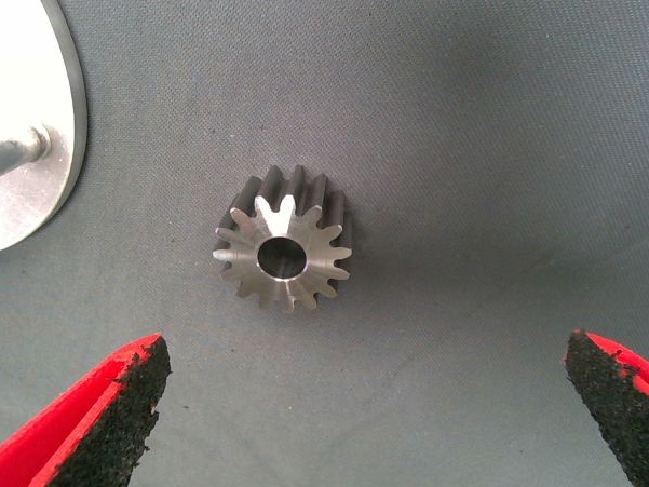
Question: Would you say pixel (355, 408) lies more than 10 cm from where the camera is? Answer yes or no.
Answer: yes

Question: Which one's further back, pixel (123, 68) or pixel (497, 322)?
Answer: pixel (497, 322)

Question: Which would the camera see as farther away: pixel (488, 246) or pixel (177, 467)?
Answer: pixel (177, 467)

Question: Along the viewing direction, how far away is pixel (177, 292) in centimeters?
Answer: 16.6 cm

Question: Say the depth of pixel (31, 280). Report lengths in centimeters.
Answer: 16.7 cm

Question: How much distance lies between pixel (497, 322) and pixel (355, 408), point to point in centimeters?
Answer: 7.7 cm

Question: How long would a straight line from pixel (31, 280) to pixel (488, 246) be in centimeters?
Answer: 17.8 cm

